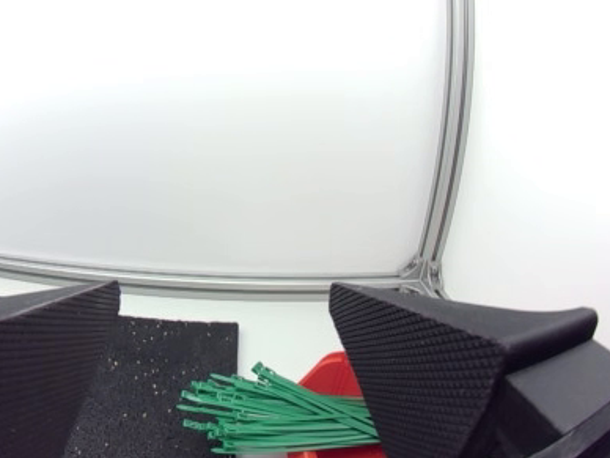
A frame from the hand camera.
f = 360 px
1. quick q: the surface at (324, 323) under 140 centimetres from the cam? Reply YES or NO.
YES
2. Give the range difference of the surface at (161, 216) relative to the surface at (175, 353). Report lengths in cm. No need to be exact. Reply in plain English.
Something like 13 centimetres.
3. Need depth of the surface at (253, 147) from the camera. Report lengths in cm. No need to be exact. Reply in plain English.
Looks like 58 centimetres.
4. Depth estimate for the surface at (307, 400), please. Report lengths in cm. No need to be exact. Reply in plain English.
Roughly 35 centimetres.
5. Please verify whether the lens is less than 30 centimetres from the surface at (313, 66). Reply YES or NO.
NO
6. How far does the surface at (340, 430) lie from the point of view of this shot in cm? No need to be exact. Reply in plain English.
It's roughly 34 centimetres from the lens.
7. Q: distance between the surface at (175, 353) and the surface at (313, 66) in cm? No need to be exact. Reply in plain English.
Somewhere around 49 centimetres.
